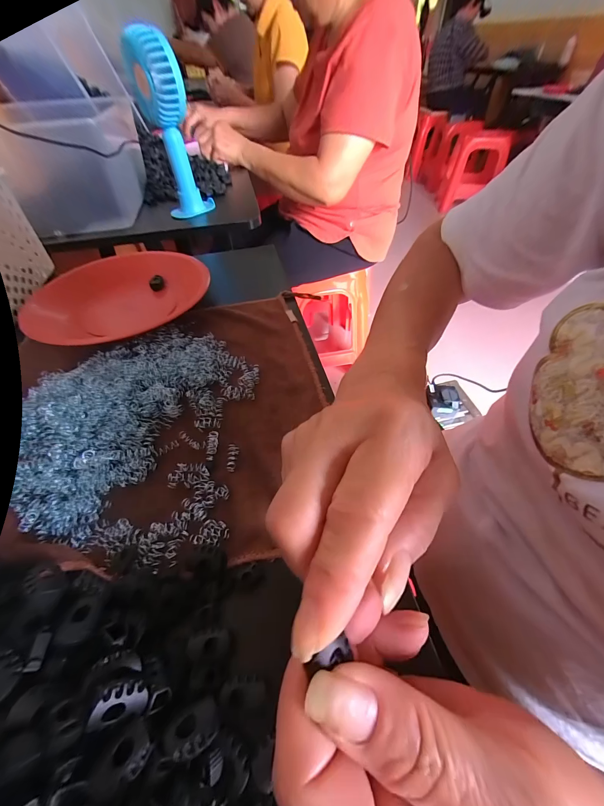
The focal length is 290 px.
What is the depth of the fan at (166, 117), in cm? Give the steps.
Edges: (138, 23), (199, 216)
Actual size: about 34.2 cm
Apparent size = sqrt((199 - 138)^2 + (216 - 23)^2) = 202 px
Distance = focal length * actual size / apparent size = 290 * 34.2 / 202 = 49.1 cm
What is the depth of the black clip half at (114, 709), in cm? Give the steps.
Edges: (87, 719), (149, 697)
Actual size: about 2.7 cm
Apparent size = sqrt((149 - 87)^2 + (719 - 697)^2) = 66 px
Distance = focal length * actual size / apparent size = 290 * 2.7 / 66 = 11.9 cm
